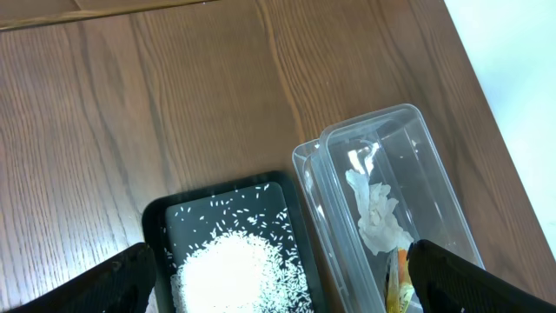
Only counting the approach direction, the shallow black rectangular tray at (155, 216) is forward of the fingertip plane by 0.220 metres.
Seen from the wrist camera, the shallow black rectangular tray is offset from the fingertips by 0.160 metres to the left.
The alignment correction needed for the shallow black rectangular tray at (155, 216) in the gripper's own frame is 0.160 metres to the left and 0.155 metres down.
